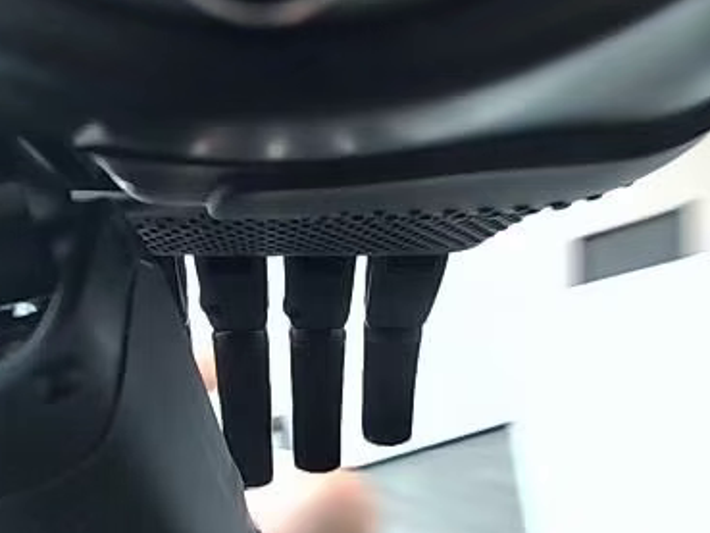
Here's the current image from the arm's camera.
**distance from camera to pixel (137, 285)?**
~64 mm

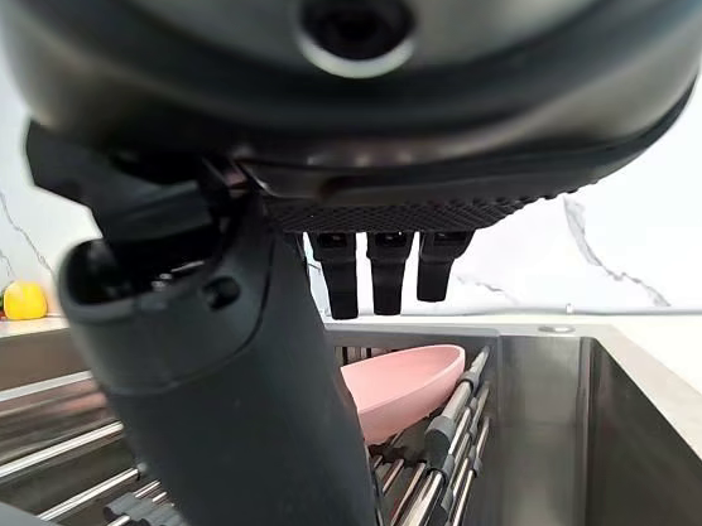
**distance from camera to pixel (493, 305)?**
~485 mm

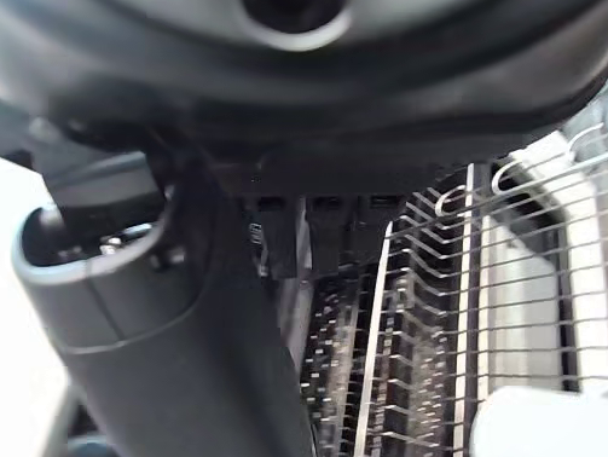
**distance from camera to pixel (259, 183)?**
~69 mm

